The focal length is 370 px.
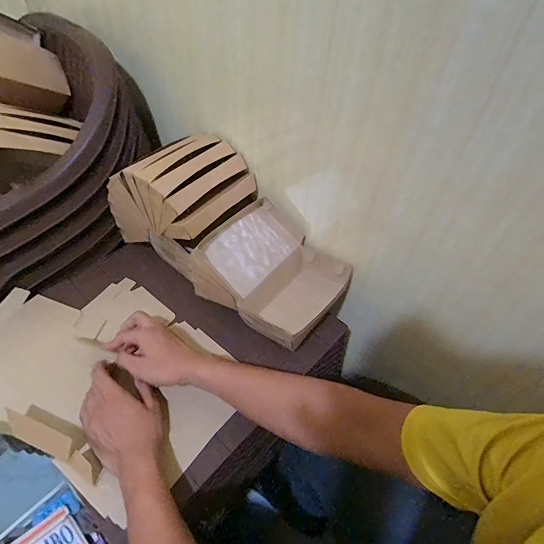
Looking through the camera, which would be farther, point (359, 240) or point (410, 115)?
point (359, 240)

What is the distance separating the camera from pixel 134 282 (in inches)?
26.93

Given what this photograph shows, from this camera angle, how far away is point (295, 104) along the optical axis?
1.776ft

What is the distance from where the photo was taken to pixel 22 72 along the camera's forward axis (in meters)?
0.685

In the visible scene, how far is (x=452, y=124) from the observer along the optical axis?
15.75 inches

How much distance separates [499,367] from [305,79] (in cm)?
49.6

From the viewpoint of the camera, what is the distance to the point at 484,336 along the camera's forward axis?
0.536 meters

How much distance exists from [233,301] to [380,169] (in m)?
0.295

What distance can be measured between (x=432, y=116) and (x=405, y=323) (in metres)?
0.337

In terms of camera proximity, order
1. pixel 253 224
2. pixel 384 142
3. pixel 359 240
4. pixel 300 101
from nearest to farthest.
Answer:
pixel 384 142, pixel 300 101, pixel 359 240, pixel 253 224

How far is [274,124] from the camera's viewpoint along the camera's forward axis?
59.0 cm

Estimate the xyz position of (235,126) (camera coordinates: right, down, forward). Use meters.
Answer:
(-0.063, -0.253, 0.646)

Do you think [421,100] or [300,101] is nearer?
[421,100]

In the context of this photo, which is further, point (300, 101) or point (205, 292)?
point (205, 292)

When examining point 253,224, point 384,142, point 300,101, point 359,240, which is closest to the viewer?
point 384,142

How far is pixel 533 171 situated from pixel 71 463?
2.077 ft

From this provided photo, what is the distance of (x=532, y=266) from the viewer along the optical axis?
1.446ft

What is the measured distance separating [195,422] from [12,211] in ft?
1.558

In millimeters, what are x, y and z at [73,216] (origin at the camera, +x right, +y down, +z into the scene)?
(-373, -104, 698)

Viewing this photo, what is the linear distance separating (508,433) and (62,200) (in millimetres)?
736

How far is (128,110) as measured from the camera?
71.2 centimetres

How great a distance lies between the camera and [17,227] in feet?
2.125

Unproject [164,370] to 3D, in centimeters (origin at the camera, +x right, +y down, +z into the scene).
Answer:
(-14.6, 13.3, 50.2)
